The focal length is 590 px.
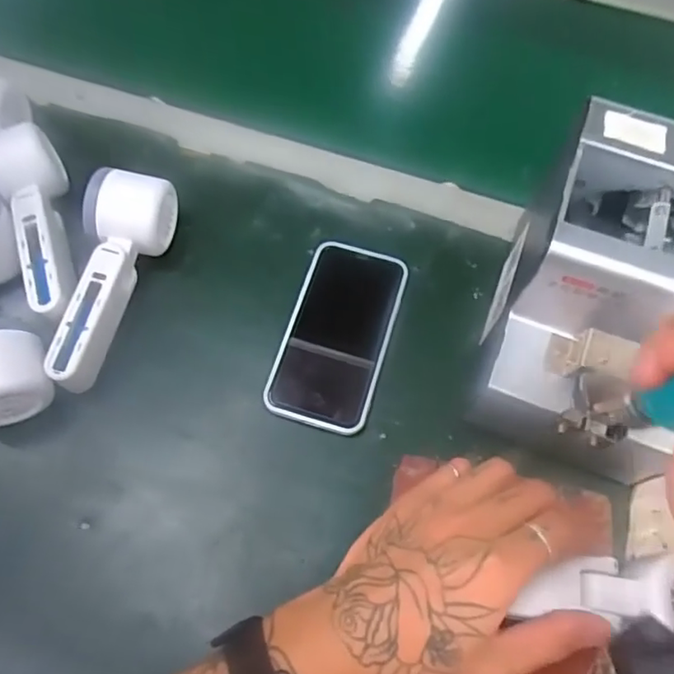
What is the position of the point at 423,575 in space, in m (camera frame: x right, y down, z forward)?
(0.042, 0.116, 0.287)

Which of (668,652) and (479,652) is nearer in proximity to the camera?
(668,652)

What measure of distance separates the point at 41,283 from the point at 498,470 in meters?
0.32

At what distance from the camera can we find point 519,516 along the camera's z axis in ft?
0.99

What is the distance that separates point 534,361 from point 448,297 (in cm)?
12.3

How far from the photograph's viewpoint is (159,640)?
14.07 inches

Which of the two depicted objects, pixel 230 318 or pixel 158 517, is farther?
pixel 230 318

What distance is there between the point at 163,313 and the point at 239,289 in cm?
5.9

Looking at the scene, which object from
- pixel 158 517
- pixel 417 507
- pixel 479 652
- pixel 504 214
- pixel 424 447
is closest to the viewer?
pixel 479 652

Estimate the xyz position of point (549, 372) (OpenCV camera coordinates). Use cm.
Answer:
(12.7, 2.1, 35.1)

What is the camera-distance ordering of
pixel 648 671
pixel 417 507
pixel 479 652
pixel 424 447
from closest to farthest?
pixel 648 671 < pixel 479 652 < pixel 417 507 < pixel 424 447

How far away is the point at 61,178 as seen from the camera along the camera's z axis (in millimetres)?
457

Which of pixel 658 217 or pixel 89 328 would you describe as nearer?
pixel 658 217

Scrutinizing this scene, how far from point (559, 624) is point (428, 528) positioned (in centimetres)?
7.9

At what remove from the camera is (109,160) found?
499 mm

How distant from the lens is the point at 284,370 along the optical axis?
420 mm

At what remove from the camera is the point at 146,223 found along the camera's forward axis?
0.42 metres

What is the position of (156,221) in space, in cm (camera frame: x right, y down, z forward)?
(-13.0, -8.3, 42.4)

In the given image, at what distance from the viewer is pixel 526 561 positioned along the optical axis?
0.930 feet

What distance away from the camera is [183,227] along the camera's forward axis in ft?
1.54

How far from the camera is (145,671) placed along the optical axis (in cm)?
35.6

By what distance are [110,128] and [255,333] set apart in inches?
8.70

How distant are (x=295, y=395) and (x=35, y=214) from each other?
222mm
